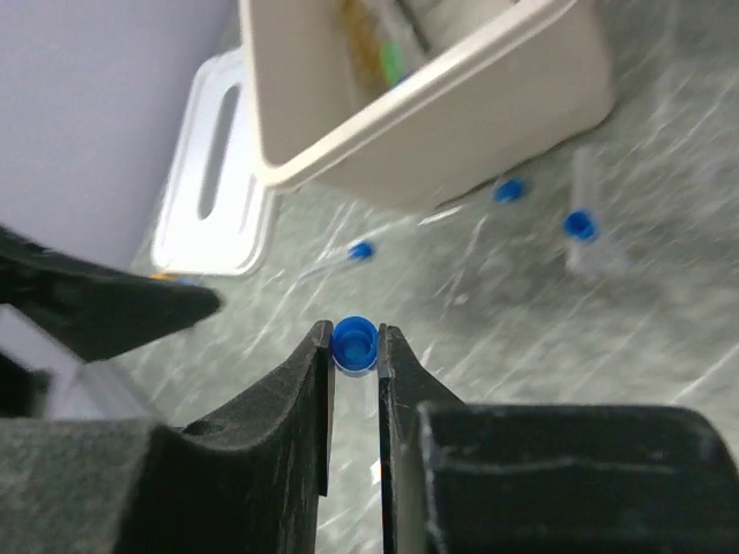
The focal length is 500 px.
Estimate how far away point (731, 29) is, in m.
0.293
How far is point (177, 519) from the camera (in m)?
0.039
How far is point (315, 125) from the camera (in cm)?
35.6
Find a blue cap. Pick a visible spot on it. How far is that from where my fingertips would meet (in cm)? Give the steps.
Where the fingertips would meet: pixel (360, 337), depth ≈ 14.9 cm
Blue cap: pixel (355, 331), depth ≈ 13.7 cm
Ahead = object depth - fingertip depth = 13.7 - 14.9 = -1.2 cm
Right of the fingertips ≈ -0.1 cm
Down from the fingertips ≈ -0.3 cm
Straight-line distance = sqrt(ahead^2 + right^2 + down^2) = sqrt((-1.2)^2 + (-0.1)^2 + (-0.3)^2) = 1.2 cm
